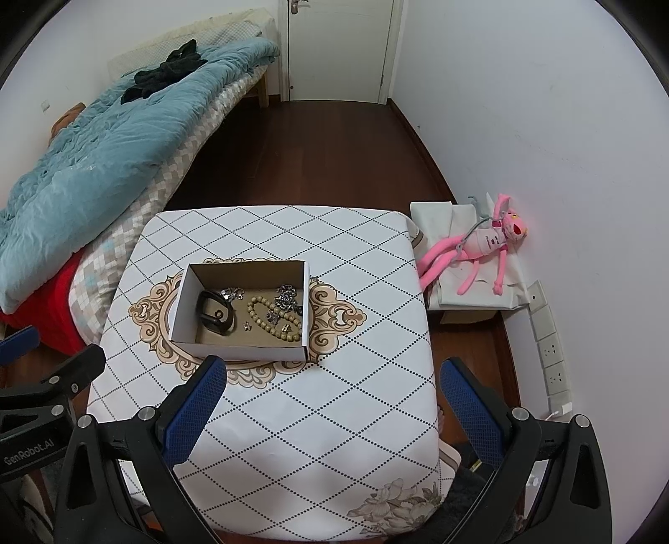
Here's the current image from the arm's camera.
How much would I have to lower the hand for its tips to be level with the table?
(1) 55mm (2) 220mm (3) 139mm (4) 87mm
2
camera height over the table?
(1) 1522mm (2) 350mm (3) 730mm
2
